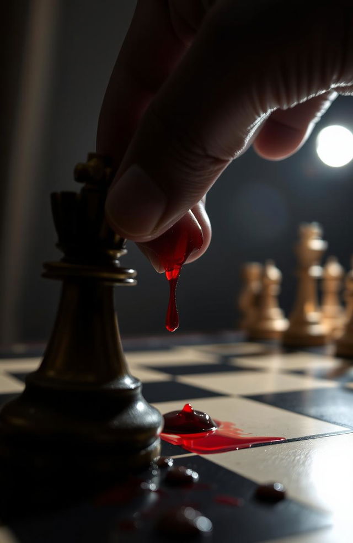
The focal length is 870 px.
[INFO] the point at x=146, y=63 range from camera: 0.315 metres.
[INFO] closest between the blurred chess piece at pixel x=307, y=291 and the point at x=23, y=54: The blurred chess piece at pixel x=307, y=291.
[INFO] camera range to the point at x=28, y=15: 0.806 metres.
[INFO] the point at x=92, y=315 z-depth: 0.256 metres.
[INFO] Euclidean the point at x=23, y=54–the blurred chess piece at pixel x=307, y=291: 0.380 metres.
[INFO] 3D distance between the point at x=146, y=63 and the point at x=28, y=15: 0.532 metres.
